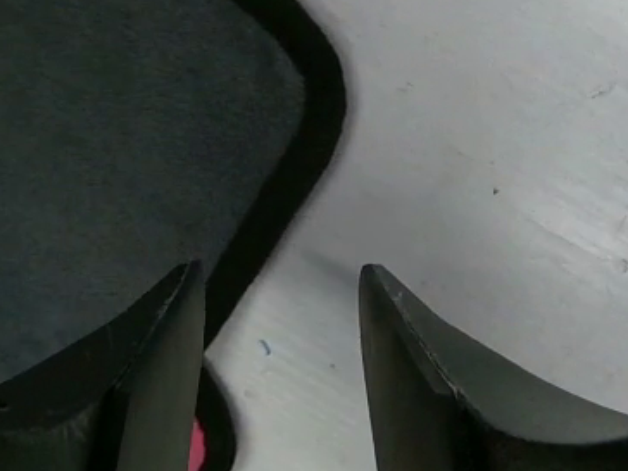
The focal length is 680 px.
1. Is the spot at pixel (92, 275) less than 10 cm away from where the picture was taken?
No.
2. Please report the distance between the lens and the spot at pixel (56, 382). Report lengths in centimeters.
About 8.3 cm.
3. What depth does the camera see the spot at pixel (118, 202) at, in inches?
About 7.1 in.
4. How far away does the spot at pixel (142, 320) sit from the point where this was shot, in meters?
About 0.107 m.
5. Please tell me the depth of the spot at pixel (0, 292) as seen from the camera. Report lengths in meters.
About 0.201 m.
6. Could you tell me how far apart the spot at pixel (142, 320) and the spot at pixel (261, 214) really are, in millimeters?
About 69 mm.
